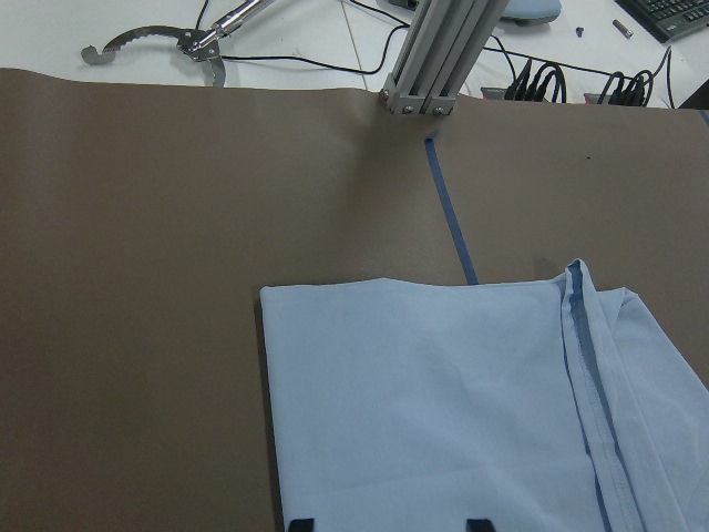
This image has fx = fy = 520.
1. Give the 3D distance separating the spot at pixel <59, 289> and the spot at pixel <102, 89>.
Options: 18 centimetres | 9 centimetres
18 centimetres
2. From where this photo was taken, how far away is the spot at pixel <132, 205>?
Options: 9 centimetres | 4 centimetres | 18 centimetres | 39 centimetres
39 centimetres
3. Are the camera and the spot at pixel <18, 224> separated by more than 30 centimetres?
Options: Yes | No
Yes
4. Which is more close to camera, the spot at pixel <588, 316> or the spot at pixel <606, 206>?
Options: the spot at pixel <606, 206> | the spot at pixel <588, 316>
the spot at pixel <588, 316>
5. What's the distance to the spot at pixel <92, 372> from the camera position?
Options: 32 centimetres | 103 centimetres | 58 centimetres
32 centimetres
6. How much farther from the viewer is the spot at pixel <102, 89> than the spot at pixel <59, 289>?
Options: 3 centimetres | 15 centimetres | 5 centimetres | 8 centimetres
8 centimetres
